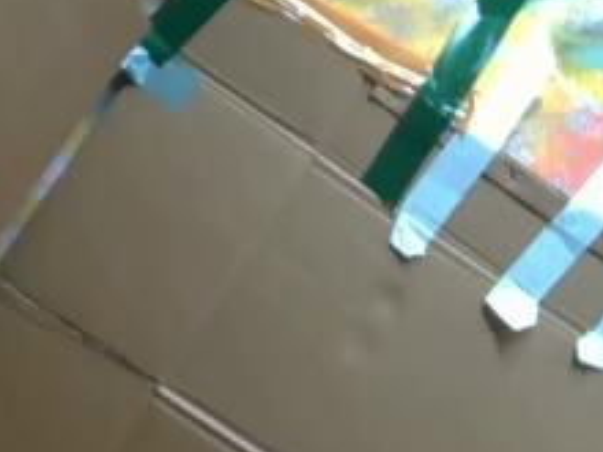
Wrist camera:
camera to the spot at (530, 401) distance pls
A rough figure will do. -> I'd estimate 97 centimeters.
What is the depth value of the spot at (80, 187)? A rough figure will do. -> Approximately 94 centimeters.
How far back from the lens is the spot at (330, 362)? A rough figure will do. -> Somewhere near 95 centimeters.
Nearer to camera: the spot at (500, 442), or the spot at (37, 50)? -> The spot at (37, 50) is in front.
